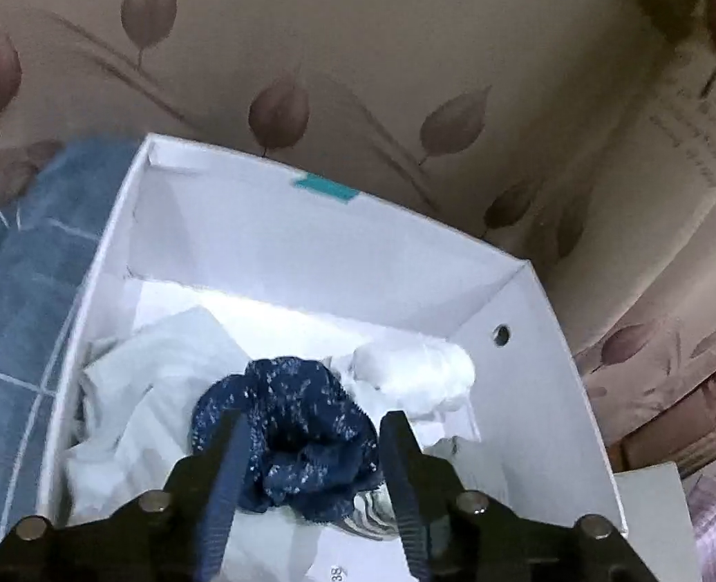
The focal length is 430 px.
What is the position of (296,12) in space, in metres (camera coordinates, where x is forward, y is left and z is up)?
(0.285, 0.043, 0.224)

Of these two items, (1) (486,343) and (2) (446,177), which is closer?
(1) (486,343)

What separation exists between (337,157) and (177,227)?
217 mm

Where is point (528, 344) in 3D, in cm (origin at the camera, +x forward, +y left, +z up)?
(30.8, -13.2, -4.0)

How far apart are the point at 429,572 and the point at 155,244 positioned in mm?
249

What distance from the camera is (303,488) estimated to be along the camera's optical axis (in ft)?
0.551

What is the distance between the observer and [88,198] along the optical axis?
28.0 cm

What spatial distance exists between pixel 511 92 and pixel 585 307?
0.198 metres

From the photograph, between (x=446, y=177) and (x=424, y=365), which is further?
(x=446, y=177)

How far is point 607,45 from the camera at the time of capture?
0.271m

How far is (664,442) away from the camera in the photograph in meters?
1.216

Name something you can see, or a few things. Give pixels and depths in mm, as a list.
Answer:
- white box (548, 313): 297 mm
- blue checked cloth (1, 355): 180 mm
- crumpled dark blue patterned underwear (292, 424): 183 mm
- leaf-print curtain (319, 3): 277 mm

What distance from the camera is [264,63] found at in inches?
12.83

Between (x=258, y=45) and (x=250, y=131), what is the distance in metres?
0.098

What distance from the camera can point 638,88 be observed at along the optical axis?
0.282 metres

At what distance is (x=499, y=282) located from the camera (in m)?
0.335

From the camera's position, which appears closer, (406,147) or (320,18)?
(320,18)

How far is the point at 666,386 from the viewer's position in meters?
0.603
